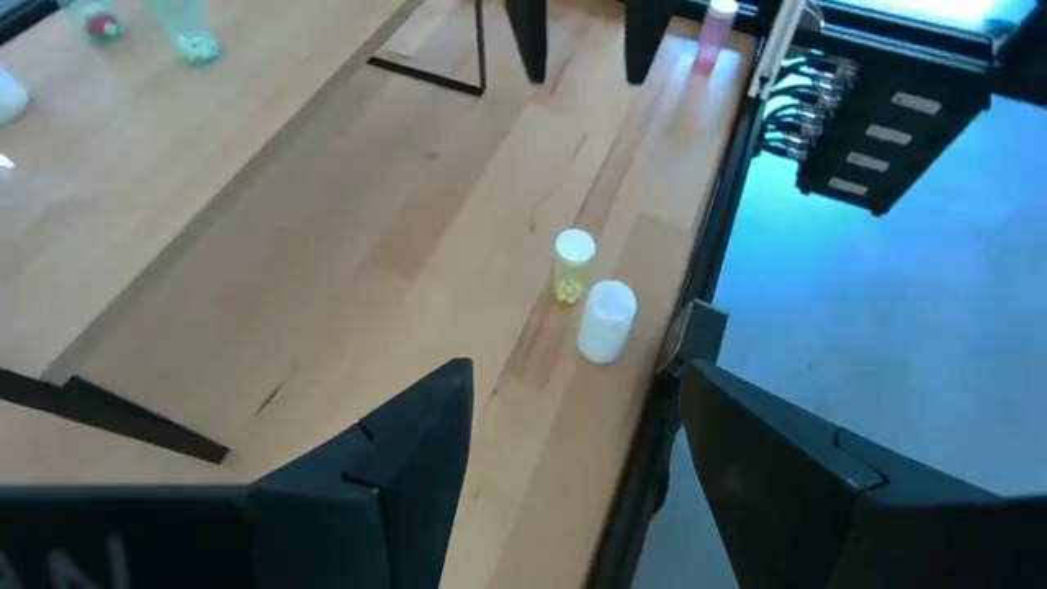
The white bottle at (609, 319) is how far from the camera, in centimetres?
about 32.7 centimetres

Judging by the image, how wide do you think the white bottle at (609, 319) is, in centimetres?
about 3.1 centimetres

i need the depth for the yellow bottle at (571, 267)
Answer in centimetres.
about 35.6 centimetres

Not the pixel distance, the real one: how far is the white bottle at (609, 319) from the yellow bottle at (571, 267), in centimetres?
about 4.9 centimetres

